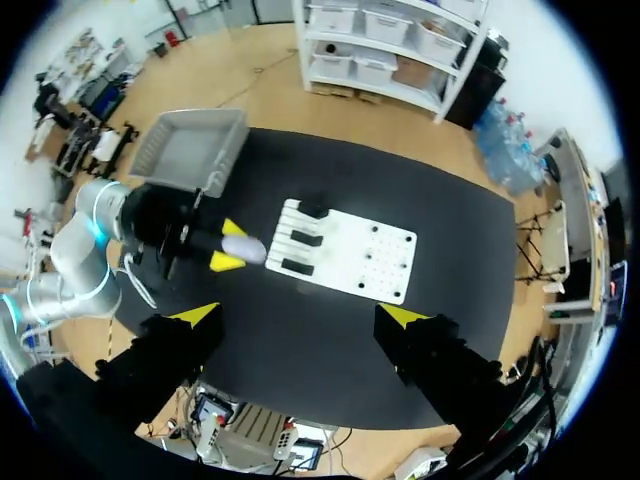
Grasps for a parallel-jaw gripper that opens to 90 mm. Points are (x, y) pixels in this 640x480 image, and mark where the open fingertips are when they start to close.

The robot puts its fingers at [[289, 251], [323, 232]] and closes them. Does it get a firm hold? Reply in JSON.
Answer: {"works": false, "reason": "slips"}

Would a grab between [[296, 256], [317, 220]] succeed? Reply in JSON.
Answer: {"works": false, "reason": "blocked"}

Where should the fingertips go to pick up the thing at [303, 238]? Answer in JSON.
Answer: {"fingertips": [[289, 230], [325, 249]]}

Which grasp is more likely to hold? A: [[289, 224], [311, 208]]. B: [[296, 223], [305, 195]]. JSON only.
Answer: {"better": "B", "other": "finger_hits_object"}

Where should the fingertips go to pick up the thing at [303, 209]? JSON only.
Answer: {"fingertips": [[310, 222], [317, 202]]}

